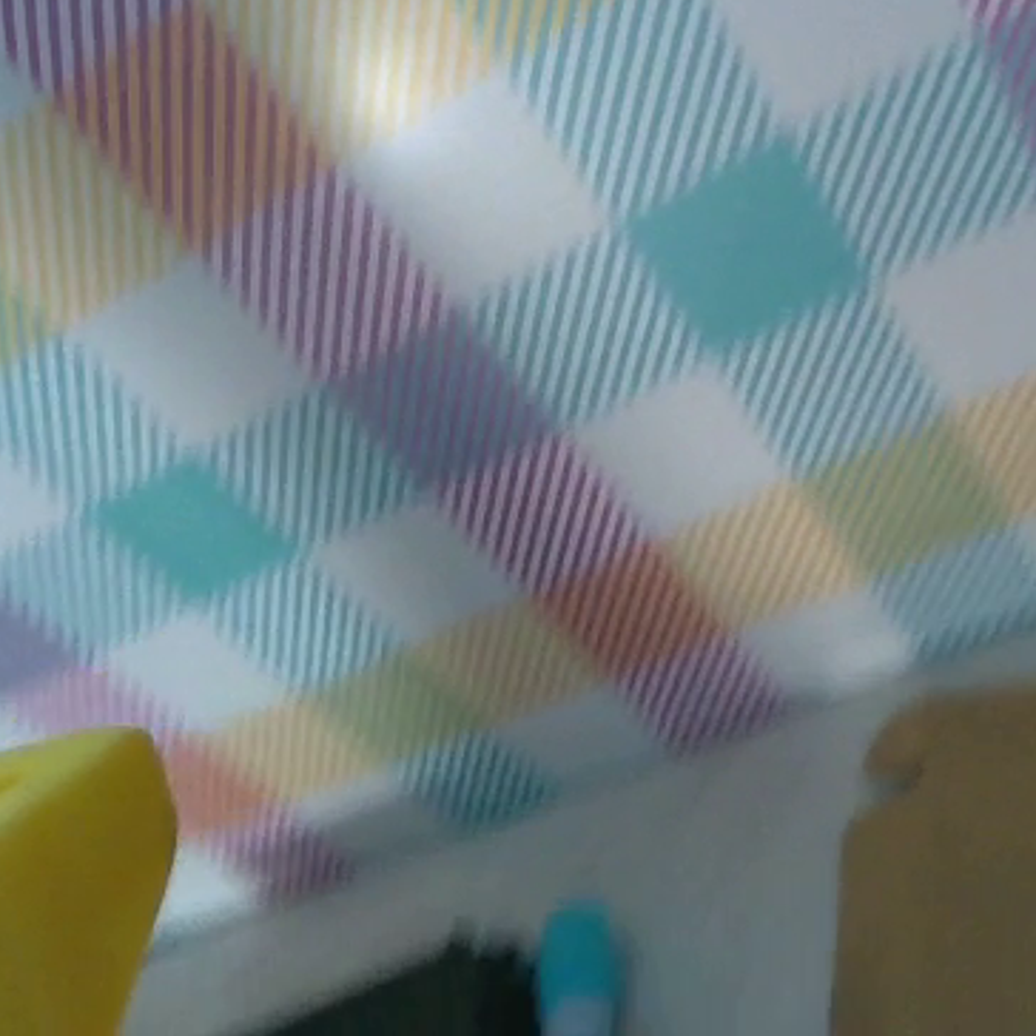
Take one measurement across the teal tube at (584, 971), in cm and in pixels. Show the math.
Real size ≈ 4.8 cm
Opposite edges: (539, 971), (627, 971)
Apparent size = 627 − 539 = 88 px
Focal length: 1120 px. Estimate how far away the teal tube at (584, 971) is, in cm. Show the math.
Distance from the camera = focal length × real size / apparent size = 1120 × 4.8 / 88 = 61.1 cm
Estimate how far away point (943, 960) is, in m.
0.533
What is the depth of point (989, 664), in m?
0.643
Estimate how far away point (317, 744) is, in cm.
72.2
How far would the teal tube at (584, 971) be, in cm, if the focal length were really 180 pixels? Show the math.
Distance from the camera = focal length × real size / apparent size = 180 × 4.8 / 88 = 9.8 cm
